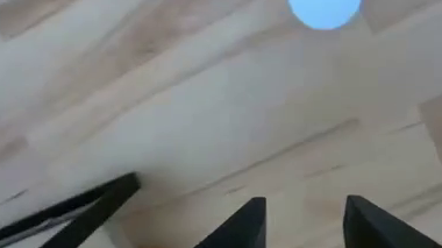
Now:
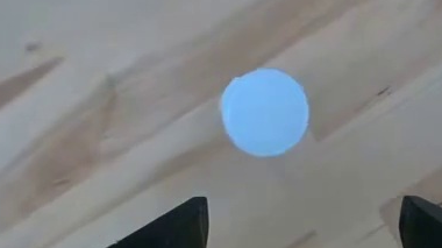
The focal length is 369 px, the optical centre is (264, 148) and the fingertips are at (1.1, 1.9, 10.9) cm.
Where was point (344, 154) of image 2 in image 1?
[396, 50]
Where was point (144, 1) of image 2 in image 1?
out of view
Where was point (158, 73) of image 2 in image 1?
out of view
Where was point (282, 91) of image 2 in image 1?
out of view
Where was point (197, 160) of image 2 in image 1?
[263, 41]
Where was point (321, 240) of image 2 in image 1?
[362, 127]
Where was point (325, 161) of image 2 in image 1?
[376, 54]
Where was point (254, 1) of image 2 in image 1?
out of view
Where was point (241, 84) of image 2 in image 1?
out of view
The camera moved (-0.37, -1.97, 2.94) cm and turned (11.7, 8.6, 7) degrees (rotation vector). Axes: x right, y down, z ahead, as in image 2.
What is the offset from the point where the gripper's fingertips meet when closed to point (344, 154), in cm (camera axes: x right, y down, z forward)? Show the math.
Match in image 1: (396, 50)
Lens distortion: small
Corrected for the turn = (396, 50) rotated by (-11.7, -8.6, -7) degrees = (325, 119)
Parallax in y = 119 - 154 = -35 px
Pixels from centre = 119 - 148 = -29 px
Depth = (focal length * move down - pixels from centre * move ahead) / parallax = (369 * (-1.97) - (-29) * 2.94) / (-35) = (-726.93 - (-85.26)) / (-35) = -641.67 / (-35) = 18.3 cm
Right of the camera = (x - centre x) * depth / focal length = (344 - 264) * 18.3 / 369 = 4.0 cm
Down from the camera = (y - centre y) * depth / focal length = (154 - 148) * 18.3 / 369 = 0.3 cm
From the fingertips = (right, down, depth) - fingertips = (4.0, 0.3, 18.3) - (1.1, 1.9, 10.9) = (2.9, -1.6, 7.4) cm
Would closing now pinch that exact spot? no
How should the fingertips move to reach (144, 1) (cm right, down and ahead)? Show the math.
Match in image 1: out of view, so can't triangulate
Estimated depth ≈ 16.6 cm
Right of the camera = (x - centre x) * depth / focal length = (144 - 264) * 16.6 / 369 = -5.4 cm
Down from the camera = (y - centre y) * depth / focal length = (1 - 148) * 16.6 / 369 = -6.6 cm
From the fingertips = (right, down, depth) - fingertips = (-5.4, -6.6, 16.6) - (1.1, 1.9, 10.9) = (-6.5, -8.5, 5.7) cm
Would closing now pinch that exact spot? no
